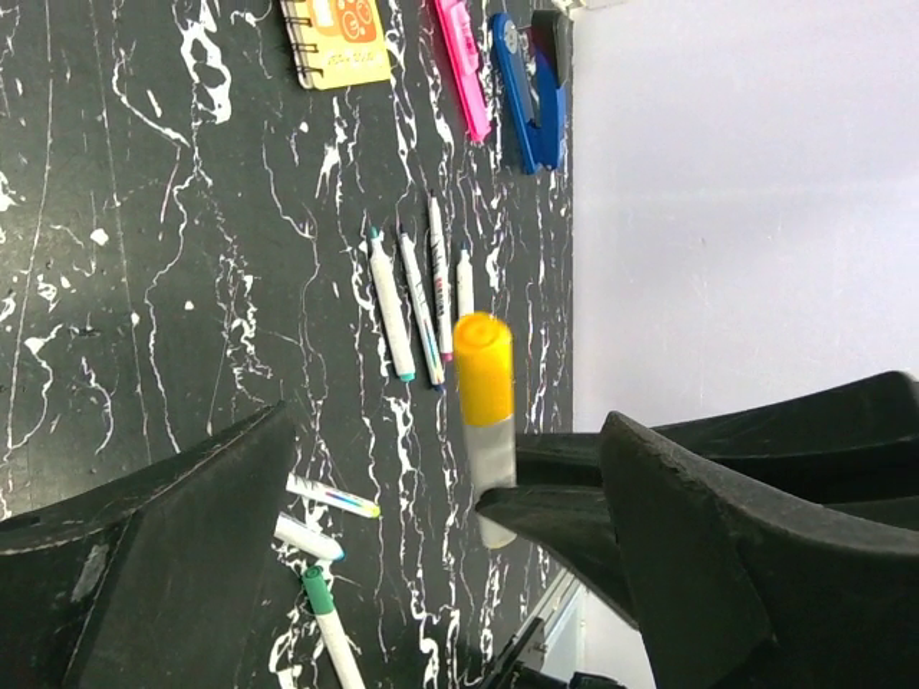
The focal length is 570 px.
> Were the wrist camera rolled upside down about its lens axis, would the pale pen near (493, 457) show up to the left or right of the spiral notebook near (338, 30)?
left
> If fog creeps into the image from the top edge, which of the pink highlighter near (460, 65) or the pale pen near (493, 457) is swallowed first?
the pink highlighter
> Working leftmost-first in the camera view, which should be grasped before the other, the pale pen near (493, 457) or the spiral notebook near (338, 30)?
the spiral notebook
> A robot reported the pale pen near (493, 457) as the more distant object compared with the pink highlighter near (460, 65). Was that report accurate?
no
> With equal real widths, which would appear narrower in the image: the pale pen near (493, 457) or the pink highlighter near (460, 65)?
the pink highlighter
